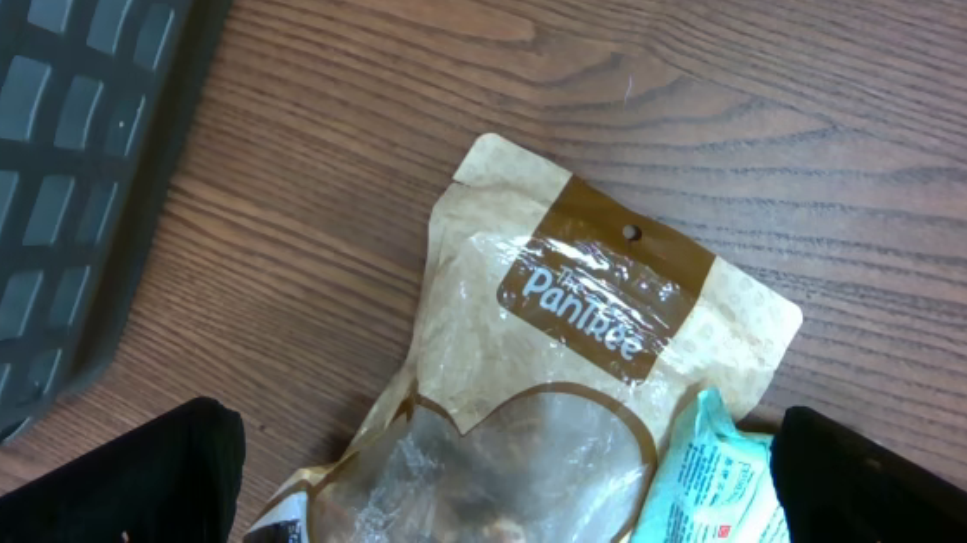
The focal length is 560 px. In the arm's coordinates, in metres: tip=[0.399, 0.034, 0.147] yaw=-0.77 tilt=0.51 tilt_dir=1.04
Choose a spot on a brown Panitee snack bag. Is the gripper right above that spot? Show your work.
Brown Panitee snack bag: pixel (587, 319)
Where the gripper would land: (541, 331)
Offset right in the picture ≈ 0.018 m
Offset up in the picture ≈ 0.005 m
Picture right, in the arm's axes = (cos(yaw), sin(yaw)) = (cos(-0.77), sin(-0.77)) = (0.718, -0.696)
Picture up, in the arm's axes = (-sin(yaw), cos(yaw)) = (0.696, 0.718)
Move = offset right × picture right + offset up × picture up = 0.018 × (0.718, -0.696) + 0.005 × (0.696, 0.718) = (0.016, -0.009) m
New position = tip + move = (0.399, 0.034) + (0.016, -0.009) = (0.415, 0.025) m
Distance to move = √(0.016² + (-0.009)²) = 0.018 m
Lined up (within 0.02 m)? 0.018 < 0.02, so yes
